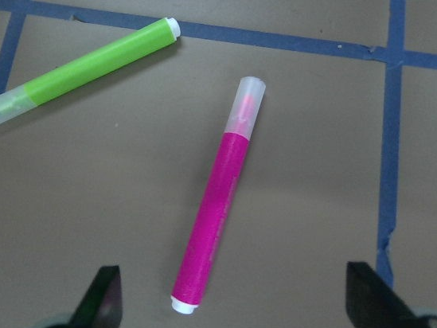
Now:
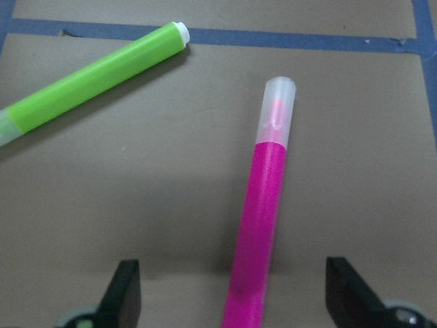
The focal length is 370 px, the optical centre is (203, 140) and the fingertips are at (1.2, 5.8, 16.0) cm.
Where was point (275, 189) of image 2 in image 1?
[233, 173]
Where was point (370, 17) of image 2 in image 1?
[347, 23]
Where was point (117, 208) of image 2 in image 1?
[107, 174]
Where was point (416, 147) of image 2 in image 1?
[364, 148]
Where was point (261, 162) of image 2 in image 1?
[225, 150]
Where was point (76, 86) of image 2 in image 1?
[81, 70]
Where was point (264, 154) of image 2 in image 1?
[228, 143]
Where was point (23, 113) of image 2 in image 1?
[37, 89]
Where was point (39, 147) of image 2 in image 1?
[49, 118]
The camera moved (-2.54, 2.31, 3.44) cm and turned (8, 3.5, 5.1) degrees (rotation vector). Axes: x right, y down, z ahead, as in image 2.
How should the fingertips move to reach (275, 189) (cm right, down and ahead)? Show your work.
Same point in image 1: (233, 173)
Lens distortion: small
Without the rotation = (233, 173) rotated by (-8, -3.5, -5.1) degrees = (216, 224)
Disparity in x = 216 - 275 = -59 px
Pixels from centre = 216 - 203 = 13 px
Depth = (focal length * move right - pixels from centre * move ahead) / disparity = (370 * (-2.54) - 13 * 3.44) / (-59) = (-939.8 - 44.72) / (-59) = -984.52 / (-59) = 16.7 cm
Right of the camera = (x - centre x) * depth / focal length = (275 - 203) * 16.7 / 370 = 3.2 cm
Down from the camera = (y - centre y) * depth / focal length = (189 - 140) * 16.7 / 370 = 2.2 cm
From the fingertips = (right, down, depth) - fingertips = (3.2, 2.2, 16.7) - (1.2, 5.8, 16.0) = (2.0, -3.6, 0.7) cm
Between the fingers? no
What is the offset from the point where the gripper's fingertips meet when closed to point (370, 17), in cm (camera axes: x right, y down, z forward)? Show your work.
Same point in image 1: (347, 23)
Lens distortion: small
Without the rotation = (347, 23) rotated by (-8, -3.5, -5.1) degrees = (309, 69)
Disparity in x = 309 - 370 = -61 px
Pixels from centre = 309 - 203 = 106 px
Depth = (focal length * move right - pixels from centre * move ahead) / disparity = (370 * (-2.54) - 106 * 3.44) / (-61) = (-939.8 - 364.64) / (-61) = -1304.44 / (-61) = 21.4 cm
Right of the camera = (x - centre x) * depth / focal length = (370 - 203) * 21.4 / 370 = 9.7 cm
Down from the camera = (y - centre y) * depth / focal length = (17 - 140) * 21.4 / 370 = -7.1 cm
From the fingertips = (right, down, depth) - fingertips = (9.7, -7.1, 21.4) - (1.2, 5.8, 16.0) = (8.5, -12.9, 5.4) cm
Between the fingers? no
